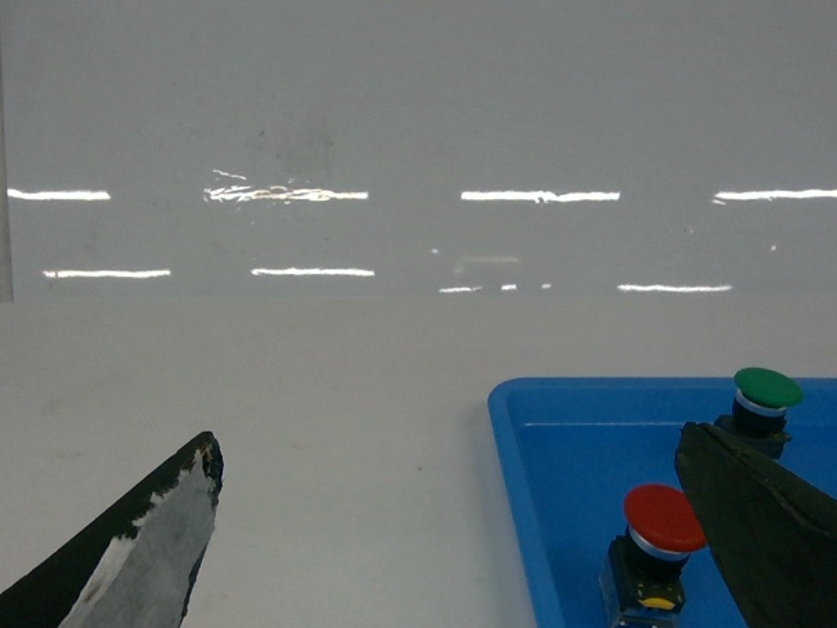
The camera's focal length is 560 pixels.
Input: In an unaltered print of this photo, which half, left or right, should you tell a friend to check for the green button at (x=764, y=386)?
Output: right
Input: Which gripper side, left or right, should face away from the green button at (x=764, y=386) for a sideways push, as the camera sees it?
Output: left
